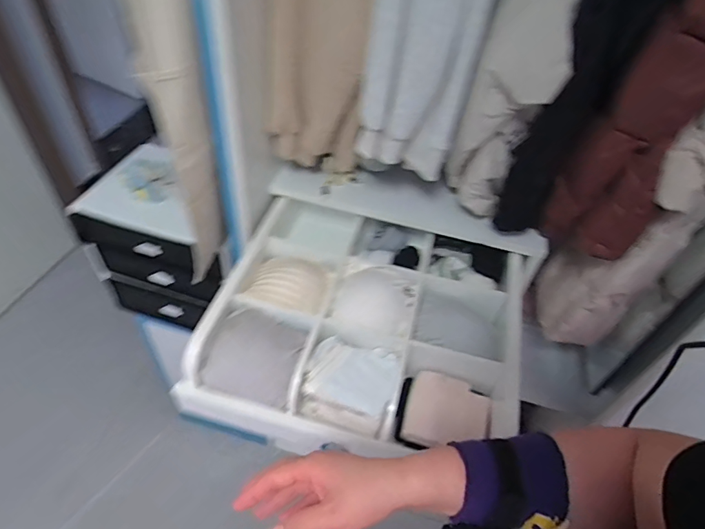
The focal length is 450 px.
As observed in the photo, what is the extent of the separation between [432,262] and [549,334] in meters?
0.325

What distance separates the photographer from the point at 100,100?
223.8 centimetres

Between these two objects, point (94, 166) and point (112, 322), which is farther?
point (94, 166)

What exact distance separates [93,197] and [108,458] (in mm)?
1112

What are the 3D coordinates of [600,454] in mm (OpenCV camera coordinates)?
(225, 172, 410)

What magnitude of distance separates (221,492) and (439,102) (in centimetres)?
155.1

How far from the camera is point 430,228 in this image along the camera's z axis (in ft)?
2.618

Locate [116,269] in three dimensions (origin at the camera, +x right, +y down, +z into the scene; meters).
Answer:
(-0.521, 0.011, 0.997)

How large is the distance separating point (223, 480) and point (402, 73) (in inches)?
60.94

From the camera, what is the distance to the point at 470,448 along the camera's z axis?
0.401m

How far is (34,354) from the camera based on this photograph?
1.639 meters

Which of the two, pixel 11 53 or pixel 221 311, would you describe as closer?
pixel 221 311

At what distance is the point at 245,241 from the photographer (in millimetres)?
799

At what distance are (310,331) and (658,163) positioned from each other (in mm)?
516

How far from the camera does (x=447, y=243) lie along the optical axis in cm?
80.2

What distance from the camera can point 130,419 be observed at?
1.653 meters

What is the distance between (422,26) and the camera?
55.1cm

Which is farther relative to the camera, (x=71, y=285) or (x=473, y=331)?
(x=71, y=285)

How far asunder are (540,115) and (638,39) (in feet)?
0.451

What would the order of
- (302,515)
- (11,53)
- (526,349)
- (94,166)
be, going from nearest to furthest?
(302,515) < (526,349) < (11,53) < (94,166)

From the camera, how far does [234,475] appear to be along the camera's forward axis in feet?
5.348

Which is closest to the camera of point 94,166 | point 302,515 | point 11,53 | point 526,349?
point 302,515

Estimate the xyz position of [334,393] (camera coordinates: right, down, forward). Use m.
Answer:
(-0.026, 0.180, 0.628)
